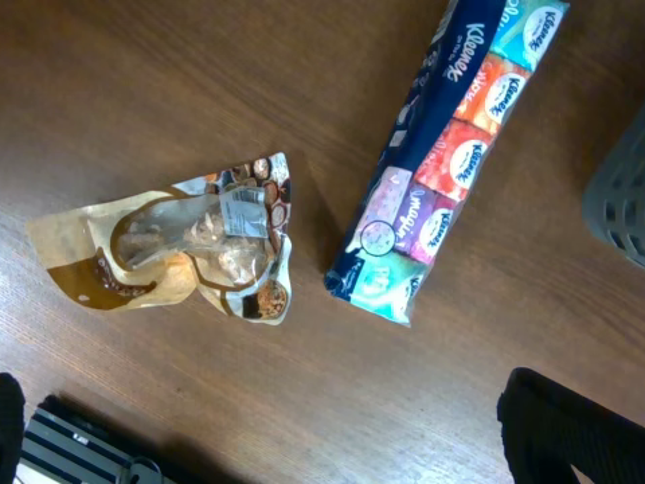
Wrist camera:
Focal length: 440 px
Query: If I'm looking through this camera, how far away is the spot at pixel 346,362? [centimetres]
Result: 41 cm
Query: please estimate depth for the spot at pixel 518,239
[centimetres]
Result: 41 cm
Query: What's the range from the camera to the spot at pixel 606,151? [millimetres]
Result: 403 mm
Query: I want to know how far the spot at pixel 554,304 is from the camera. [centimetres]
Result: 42 cm
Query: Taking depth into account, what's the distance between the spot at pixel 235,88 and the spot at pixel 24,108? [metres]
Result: 0.19 m
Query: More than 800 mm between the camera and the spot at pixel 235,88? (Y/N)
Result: N
